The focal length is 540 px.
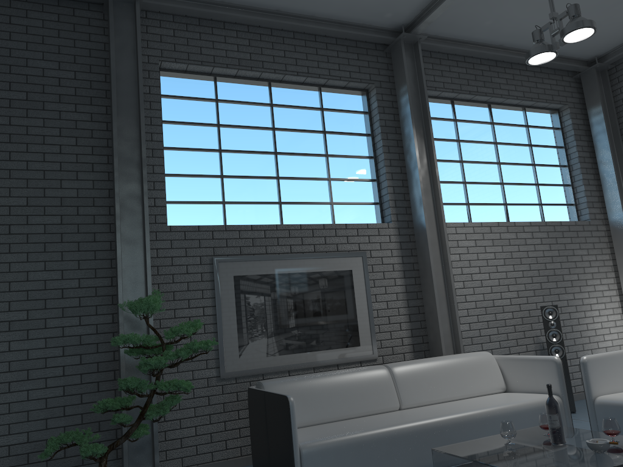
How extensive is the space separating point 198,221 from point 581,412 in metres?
4.08

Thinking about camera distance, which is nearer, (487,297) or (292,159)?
(292,159)

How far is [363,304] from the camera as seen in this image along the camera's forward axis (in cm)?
507

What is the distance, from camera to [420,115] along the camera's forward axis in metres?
5.53

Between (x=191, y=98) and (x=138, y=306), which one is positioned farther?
(x=191, y=98)

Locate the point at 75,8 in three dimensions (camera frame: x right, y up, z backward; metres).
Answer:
(-2.00, 1.90, -4.57)

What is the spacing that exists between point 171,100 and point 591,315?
5.15 metres

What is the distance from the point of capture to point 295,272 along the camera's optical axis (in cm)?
486

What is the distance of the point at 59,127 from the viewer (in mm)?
4330

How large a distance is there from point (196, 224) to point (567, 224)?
4.32m

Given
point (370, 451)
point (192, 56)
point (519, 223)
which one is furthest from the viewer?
point (519, 223)

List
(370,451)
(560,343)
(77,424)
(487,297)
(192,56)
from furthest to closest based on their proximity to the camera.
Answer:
(487,297)
(560,343)
(192,56)
(77,424)
(370,451)

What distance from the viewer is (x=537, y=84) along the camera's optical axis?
6.63 metres

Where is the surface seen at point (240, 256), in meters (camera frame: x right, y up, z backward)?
(-0.62, -0.20, -4.68)

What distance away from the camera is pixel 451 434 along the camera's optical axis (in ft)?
11.8

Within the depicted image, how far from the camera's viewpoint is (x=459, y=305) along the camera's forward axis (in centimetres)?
551

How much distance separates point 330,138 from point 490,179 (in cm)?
206

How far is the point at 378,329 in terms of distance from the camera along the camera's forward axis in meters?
5.09

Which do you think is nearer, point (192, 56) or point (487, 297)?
point (192, 56)

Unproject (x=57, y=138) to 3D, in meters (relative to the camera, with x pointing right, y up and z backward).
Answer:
(-2.03, 0.75, -4.30)

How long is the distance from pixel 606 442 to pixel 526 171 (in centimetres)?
443

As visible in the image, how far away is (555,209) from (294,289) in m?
3.70

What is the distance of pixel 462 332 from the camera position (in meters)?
5.46
